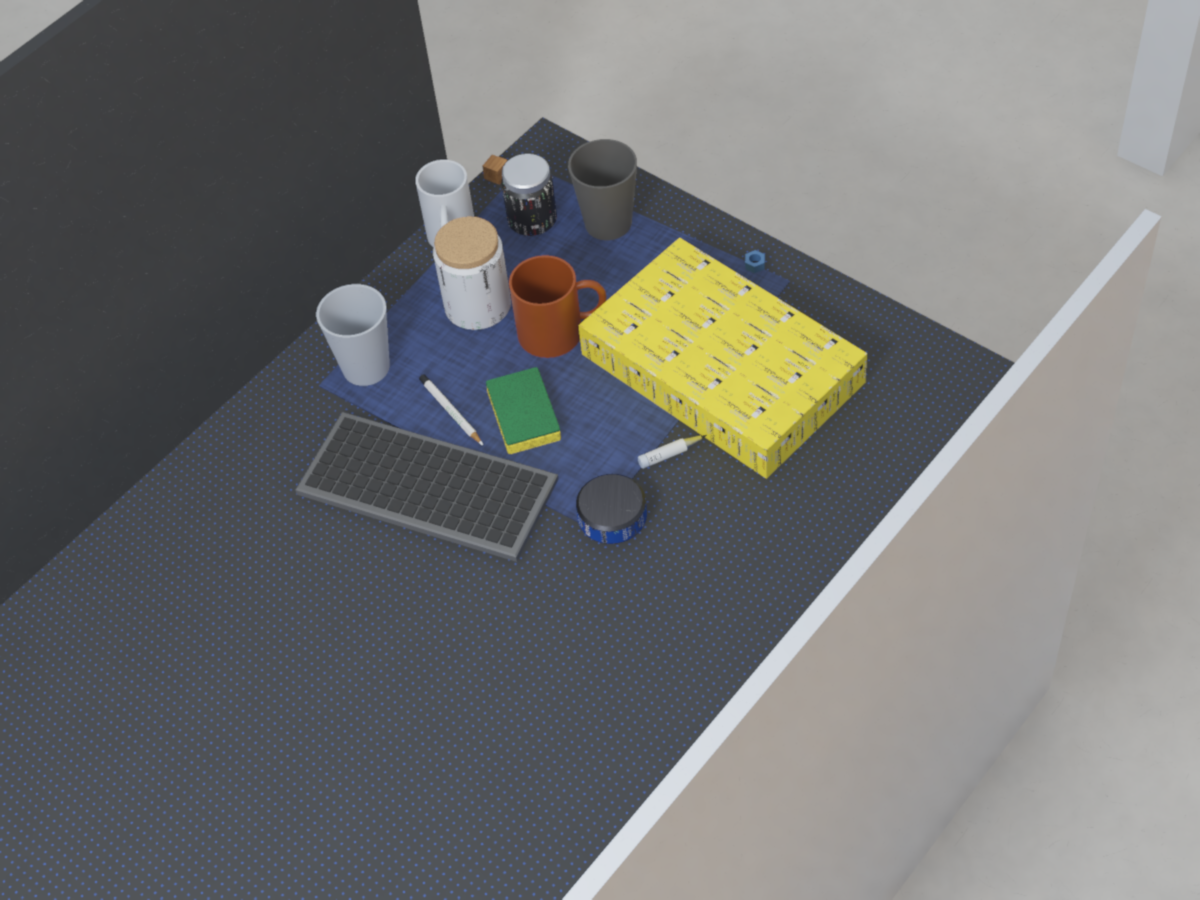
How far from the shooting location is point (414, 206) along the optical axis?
304.6cm

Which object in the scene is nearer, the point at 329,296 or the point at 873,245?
the point at 329,296

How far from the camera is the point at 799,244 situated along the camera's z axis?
353.6 centimetres

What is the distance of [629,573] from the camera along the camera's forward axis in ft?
7.511

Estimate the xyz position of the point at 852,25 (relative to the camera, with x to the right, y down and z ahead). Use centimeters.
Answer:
(51.2, -86.1, 388.2)

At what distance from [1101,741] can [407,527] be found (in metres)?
1.185

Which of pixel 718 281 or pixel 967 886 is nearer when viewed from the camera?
pixel 718 281

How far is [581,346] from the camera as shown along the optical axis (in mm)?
2480

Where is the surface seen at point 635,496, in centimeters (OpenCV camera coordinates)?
(4.3, 5.6, 231.0)

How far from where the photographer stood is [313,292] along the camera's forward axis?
2941mm

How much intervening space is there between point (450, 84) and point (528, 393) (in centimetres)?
159.2

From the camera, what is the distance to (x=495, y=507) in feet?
7.669

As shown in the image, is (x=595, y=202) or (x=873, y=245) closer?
(x=595, y=202)

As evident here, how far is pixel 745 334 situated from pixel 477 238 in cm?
36.4

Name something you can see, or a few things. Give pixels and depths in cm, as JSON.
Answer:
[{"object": "cup", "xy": [604, 186], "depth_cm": 262.1}, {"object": "mug", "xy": [561, 308], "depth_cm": 242.8}]

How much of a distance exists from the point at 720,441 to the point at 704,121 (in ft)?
4.952

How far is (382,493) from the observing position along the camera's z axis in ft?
7.750

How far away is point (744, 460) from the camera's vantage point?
2.365 meters
